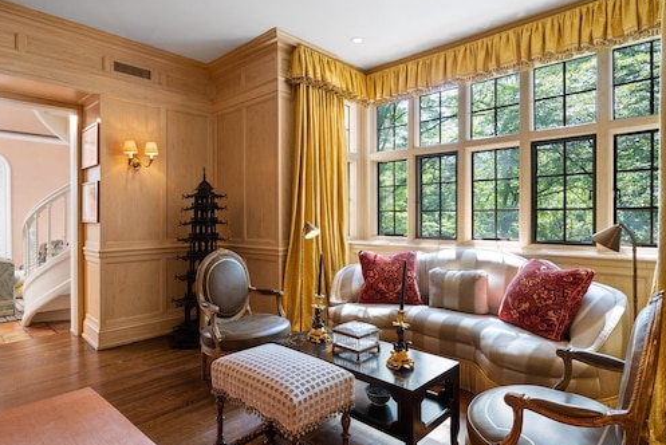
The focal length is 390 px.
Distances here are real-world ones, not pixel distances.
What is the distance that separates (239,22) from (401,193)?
2.45 metres

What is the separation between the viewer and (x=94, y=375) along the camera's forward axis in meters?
3.08

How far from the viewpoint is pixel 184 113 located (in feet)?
13.9

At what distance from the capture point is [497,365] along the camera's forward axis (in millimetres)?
2603

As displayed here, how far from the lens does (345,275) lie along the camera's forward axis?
388cm

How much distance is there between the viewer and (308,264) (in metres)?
3.95

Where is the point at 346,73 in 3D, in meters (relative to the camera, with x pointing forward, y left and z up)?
(4.33, -0.14, 1.65)

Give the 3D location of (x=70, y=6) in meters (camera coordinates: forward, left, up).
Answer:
(3.06, 2.14, 1.76)

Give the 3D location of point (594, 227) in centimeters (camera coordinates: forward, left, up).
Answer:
(336, -213, -4)

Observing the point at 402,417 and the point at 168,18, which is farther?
the point at 168,18

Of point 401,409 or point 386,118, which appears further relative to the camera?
point 386,118

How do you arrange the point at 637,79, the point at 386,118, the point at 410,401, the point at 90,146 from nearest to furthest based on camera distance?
the point at 410,401 → the point at 637,79 → the point at 90,146 → the point at 386,118

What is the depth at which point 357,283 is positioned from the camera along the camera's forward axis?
382 cm

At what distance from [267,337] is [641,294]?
273 cm

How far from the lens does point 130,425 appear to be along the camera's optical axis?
2343 millimetres

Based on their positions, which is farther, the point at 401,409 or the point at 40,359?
the point at 40,359

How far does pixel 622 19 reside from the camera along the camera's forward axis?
9.90 feet

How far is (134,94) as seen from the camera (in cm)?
383

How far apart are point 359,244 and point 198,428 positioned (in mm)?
2611

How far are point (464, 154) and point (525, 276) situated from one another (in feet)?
4.86

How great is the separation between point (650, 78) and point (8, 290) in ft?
23.5

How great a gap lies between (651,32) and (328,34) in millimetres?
2484

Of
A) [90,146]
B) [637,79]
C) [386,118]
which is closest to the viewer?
[637,79]
